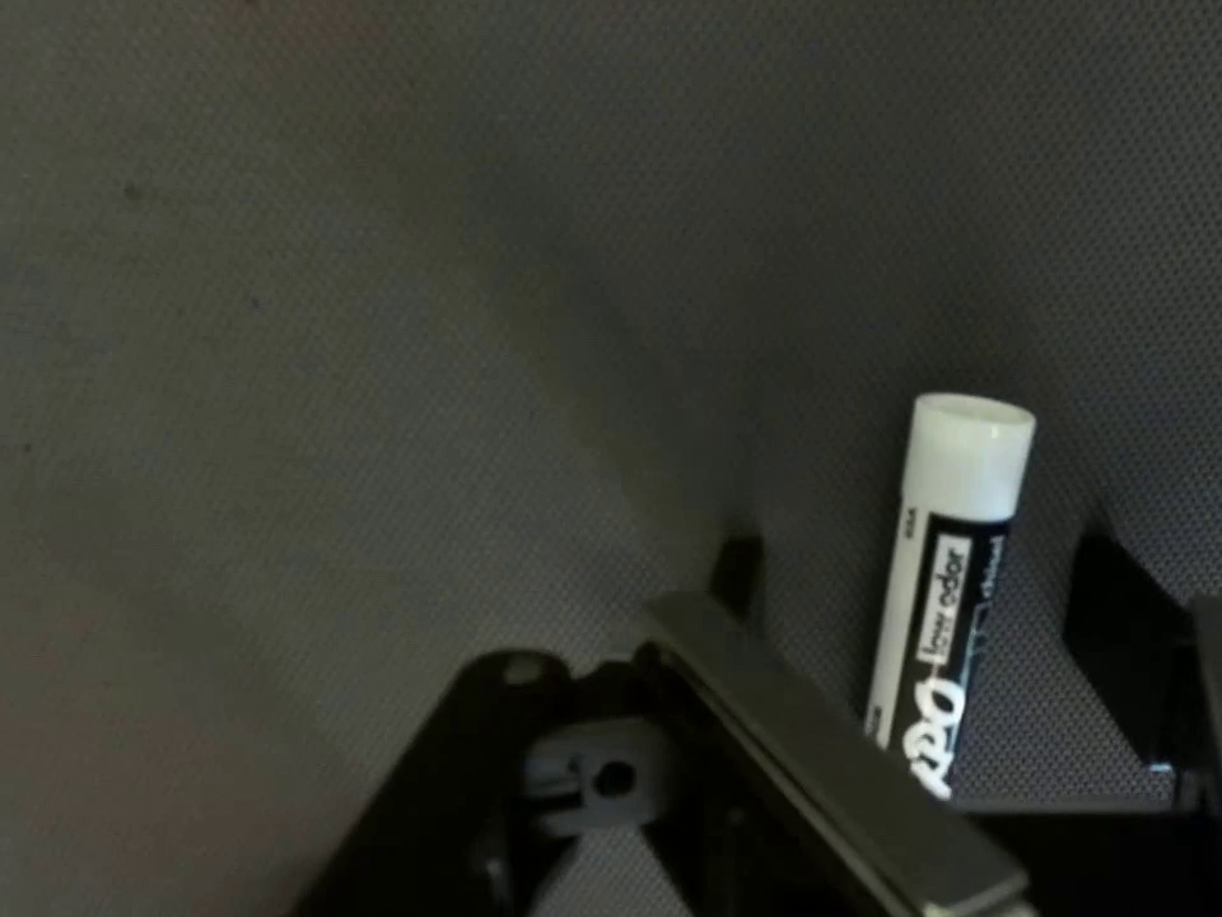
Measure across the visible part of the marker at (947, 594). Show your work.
Physical span ≈ 1.7 cm
Edges: (888, 581), (991, 604)
Span in the image = √((991 − 888)² + (604 − 581)²) = 106 px
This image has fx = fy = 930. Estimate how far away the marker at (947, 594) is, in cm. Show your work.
Depth = focal length × physical span / span in the image = 930 × 1.7 / 106 = 14.9 cm
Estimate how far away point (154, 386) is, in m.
0.150
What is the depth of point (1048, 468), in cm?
16.3
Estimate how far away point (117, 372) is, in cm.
14.9
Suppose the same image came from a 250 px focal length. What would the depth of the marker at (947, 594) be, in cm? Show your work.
Depth = focal length × physical span / span in the image = 250 × 1.7 / 106 = 4.0 cm
